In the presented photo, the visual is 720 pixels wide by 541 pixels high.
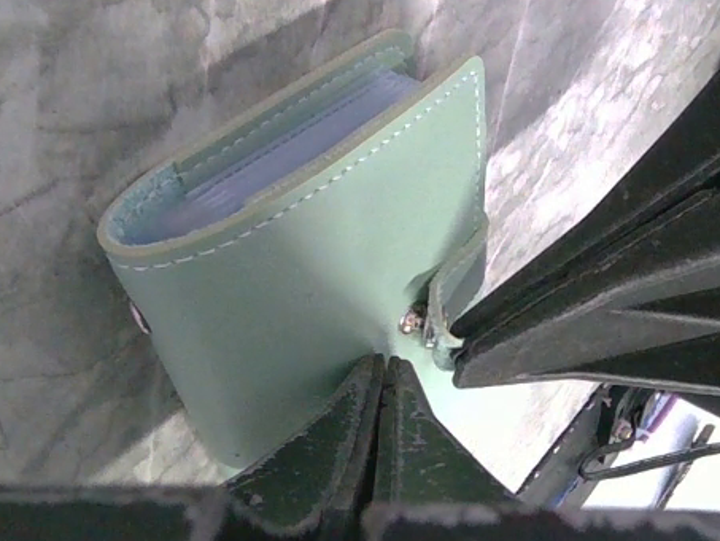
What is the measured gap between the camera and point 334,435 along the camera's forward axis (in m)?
0.098

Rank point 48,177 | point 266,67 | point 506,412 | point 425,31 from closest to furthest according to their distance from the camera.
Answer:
1. point 48,177
2. point 266,67
3. point 425,31
4. point 506,412

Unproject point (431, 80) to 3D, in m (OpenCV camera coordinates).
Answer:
(0.013, -0.035, 0.125)

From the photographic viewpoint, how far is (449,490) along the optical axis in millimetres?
77

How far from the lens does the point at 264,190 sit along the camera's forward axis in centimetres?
10.9

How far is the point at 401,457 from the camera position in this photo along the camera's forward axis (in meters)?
0.089

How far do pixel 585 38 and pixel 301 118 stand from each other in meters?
0.121

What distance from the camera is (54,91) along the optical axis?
9.8 centimetres

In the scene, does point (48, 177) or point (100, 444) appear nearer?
point (48, 177)

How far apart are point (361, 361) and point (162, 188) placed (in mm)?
51

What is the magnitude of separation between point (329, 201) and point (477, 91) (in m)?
0.040

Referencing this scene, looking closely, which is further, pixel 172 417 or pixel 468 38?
pixel 468 38

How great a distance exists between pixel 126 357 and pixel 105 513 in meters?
0.096

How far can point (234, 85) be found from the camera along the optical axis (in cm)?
12.0

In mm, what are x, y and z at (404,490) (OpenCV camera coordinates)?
(5, 25, 77)

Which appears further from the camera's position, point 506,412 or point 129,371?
point 506,412

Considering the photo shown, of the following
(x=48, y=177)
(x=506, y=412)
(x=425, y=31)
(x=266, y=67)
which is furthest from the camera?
(x=506, y=412)

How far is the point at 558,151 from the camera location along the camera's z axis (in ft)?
0.736

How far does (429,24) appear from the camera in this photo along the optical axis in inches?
5.94

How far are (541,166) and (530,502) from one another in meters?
0.228

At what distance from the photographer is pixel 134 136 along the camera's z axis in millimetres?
110

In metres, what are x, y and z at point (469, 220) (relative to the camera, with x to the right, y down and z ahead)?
(0.024, -0.011, 0.150)

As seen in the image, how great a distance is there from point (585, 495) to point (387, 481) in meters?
0.429
